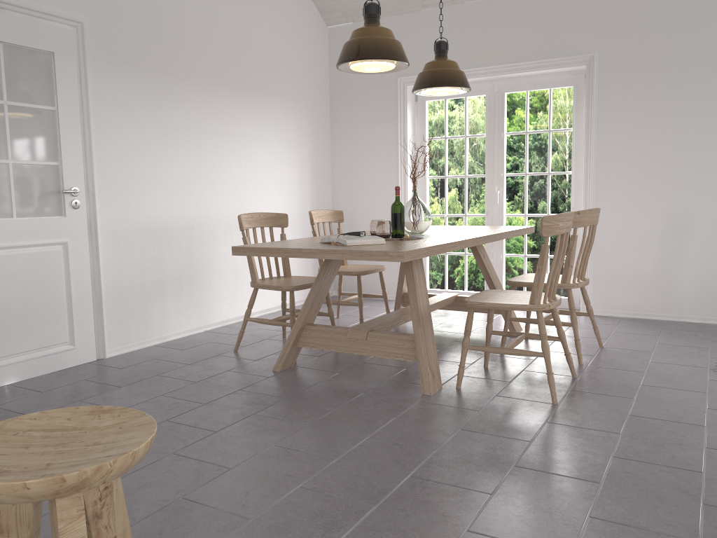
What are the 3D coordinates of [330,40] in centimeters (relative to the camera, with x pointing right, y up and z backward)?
(-27, 222, -603)

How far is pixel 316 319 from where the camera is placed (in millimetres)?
5120

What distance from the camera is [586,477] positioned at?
2181mm

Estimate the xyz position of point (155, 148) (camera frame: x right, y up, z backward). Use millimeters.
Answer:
(-1388, 827, -4250)

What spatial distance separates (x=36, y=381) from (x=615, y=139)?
4.39 meters

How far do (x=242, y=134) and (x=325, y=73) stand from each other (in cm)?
144

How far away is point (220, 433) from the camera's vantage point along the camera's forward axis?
2.65 m

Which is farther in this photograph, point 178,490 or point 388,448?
point 388,448

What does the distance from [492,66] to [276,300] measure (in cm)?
275

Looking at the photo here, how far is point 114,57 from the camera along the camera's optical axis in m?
3.93

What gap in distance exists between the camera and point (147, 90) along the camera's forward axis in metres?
4.17

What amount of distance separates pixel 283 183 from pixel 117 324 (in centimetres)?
207

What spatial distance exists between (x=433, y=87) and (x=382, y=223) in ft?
4.12

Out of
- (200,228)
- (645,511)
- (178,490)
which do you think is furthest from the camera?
(200,228)

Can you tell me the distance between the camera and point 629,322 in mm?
4758

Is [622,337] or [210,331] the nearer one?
[622,337]

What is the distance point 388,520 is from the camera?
75.3 inches

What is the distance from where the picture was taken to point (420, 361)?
318 centimetres

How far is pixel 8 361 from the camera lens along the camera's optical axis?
342 cm

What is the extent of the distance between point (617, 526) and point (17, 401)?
281 centimetres

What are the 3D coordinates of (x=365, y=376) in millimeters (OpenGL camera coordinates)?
(37, -598, -3454)

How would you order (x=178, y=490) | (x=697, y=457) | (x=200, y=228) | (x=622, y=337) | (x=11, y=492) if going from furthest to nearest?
(x=200, y=228) → (x=622, y=337) → (x=697, y=457) → (x=178, y=490) → (x=11, y=492)
